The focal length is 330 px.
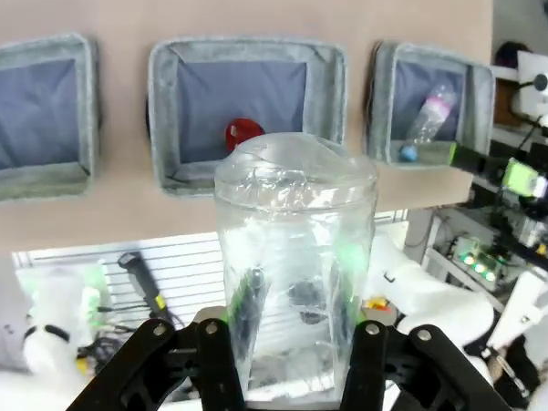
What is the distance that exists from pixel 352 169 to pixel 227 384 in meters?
0.074

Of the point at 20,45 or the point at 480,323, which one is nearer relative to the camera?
the point at 20,45

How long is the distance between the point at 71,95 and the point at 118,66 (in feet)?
0.274

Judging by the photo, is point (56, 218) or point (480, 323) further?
point (480, 323)

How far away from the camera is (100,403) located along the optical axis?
0.071 meters

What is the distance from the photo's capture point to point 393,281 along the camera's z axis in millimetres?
752

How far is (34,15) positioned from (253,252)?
528mm

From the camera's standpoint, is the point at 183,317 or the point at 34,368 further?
the point at 183,317

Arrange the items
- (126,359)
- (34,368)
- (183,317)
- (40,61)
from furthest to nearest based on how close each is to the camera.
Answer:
(183,317) > (34,368) > (40,61) > (126,359)

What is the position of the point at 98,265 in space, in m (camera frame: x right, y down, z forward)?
(-0.403, 0.137, 0.677)

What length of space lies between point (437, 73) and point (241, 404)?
0.696m

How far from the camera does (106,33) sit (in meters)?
0.398

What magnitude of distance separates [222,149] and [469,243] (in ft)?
7.764

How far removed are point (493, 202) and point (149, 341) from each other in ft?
7.377

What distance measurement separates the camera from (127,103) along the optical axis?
45.3cm

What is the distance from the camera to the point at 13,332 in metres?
0.781

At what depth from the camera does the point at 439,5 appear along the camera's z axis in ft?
1.749

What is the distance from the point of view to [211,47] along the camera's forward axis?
44.9 cm

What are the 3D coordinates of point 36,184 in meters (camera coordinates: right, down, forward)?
(-0.378, -0.033, 0.429)

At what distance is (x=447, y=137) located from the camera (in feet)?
2.162

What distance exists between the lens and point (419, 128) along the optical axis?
59.8 centimetres

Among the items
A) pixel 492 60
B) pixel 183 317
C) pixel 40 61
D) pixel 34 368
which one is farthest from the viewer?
pixel 492 60

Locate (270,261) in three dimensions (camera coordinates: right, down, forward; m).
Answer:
(-0.001, 0.017, 0.098)
